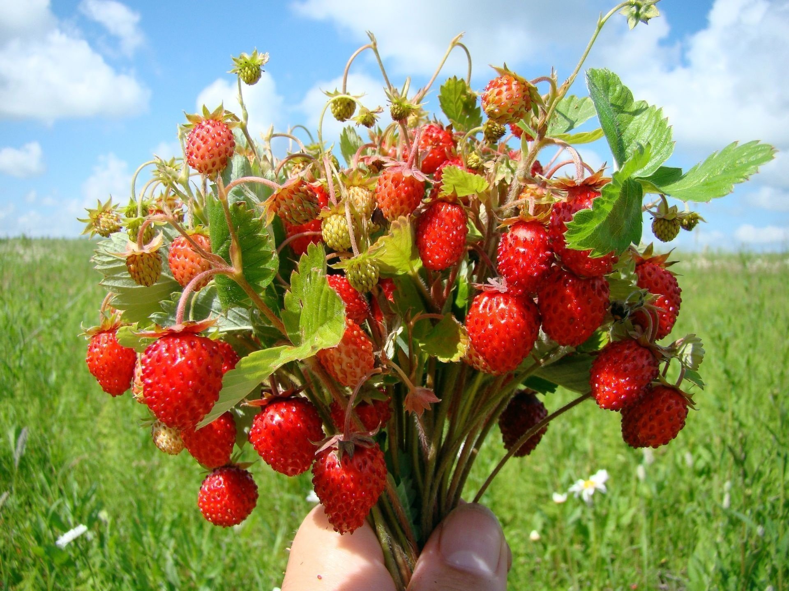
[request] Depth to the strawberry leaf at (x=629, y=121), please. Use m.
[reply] The distance between the lens and the strawberry leaf at (x=629, y=121) is 0.147 m.
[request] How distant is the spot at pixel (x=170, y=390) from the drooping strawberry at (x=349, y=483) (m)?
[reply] The spot at pixel (x=170, y=390) lies at a distance from the drooping strawberry at (x=349, y=483) of about 0.041 m.
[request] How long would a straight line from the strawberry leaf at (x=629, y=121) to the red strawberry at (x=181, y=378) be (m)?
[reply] Measured in 3D, the distance from the strawberry leaf at (x=629, y=121) to the red strawberry at (x=181, y=378) is 0.099 m.
